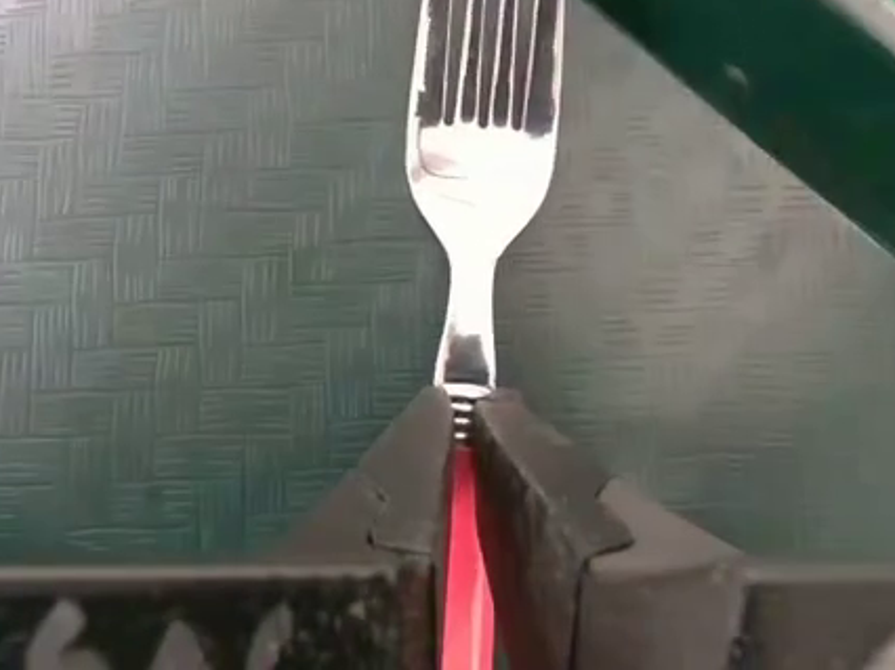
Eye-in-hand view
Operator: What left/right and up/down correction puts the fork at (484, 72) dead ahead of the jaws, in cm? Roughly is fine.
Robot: Move 1 cm right and 5 cm up to align with the fork at (484, 72).
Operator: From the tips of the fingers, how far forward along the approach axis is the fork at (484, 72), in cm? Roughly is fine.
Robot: Roughly 3 cm ahead of the tips.
